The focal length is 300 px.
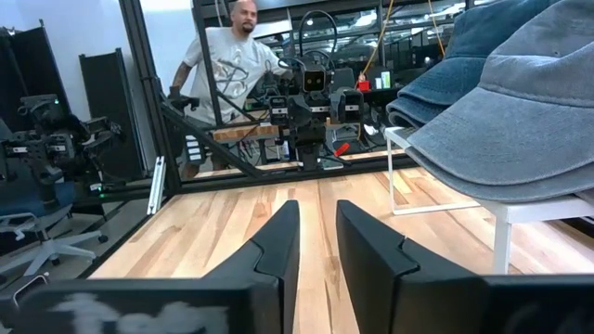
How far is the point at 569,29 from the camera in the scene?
25.0 centimetres

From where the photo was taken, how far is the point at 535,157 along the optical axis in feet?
0.64

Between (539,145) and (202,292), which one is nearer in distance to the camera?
(202,292)

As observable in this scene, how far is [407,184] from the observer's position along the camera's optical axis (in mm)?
667

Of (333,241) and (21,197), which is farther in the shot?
(21,197)

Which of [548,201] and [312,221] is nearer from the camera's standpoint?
[548,201]

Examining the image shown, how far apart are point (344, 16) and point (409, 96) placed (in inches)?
156.04

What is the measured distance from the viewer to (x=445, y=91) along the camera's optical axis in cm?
34.7

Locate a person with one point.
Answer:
[227,56]

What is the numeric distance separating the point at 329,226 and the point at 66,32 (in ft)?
10.85

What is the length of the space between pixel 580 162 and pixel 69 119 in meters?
0.95

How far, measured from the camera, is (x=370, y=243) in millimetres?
72

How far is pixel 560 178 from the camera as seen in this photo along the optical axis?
0.19m

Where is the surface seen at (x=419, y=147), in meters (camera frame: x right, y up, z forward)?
(0.103, 0.015, 0.249)

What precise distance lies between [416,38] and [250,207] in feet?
13.60

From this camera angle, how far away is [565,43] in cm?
24.7

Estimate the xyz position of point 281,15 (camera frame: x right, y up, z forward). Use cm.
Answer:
(-17.0, 187.2, 375.8)

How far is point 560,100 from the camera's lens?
19.5 cm
